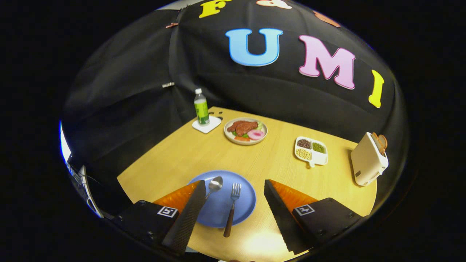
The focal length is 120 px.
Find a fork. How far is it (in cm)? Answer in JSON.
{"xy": [237, 186], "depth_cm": 31.4}
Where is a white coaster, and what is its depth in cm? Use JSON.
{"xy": [206, 128], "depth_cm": 58.2}
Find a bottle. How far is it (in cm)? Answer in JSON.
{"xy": [199, 99], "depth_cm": 52.9}
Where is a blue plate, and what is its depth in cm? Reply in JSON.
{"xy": [212, 217], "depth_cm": 22.6}
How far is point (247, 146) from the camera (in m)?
0.476
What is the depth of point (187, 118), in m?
1.010
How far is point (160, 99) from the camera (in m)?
0.780
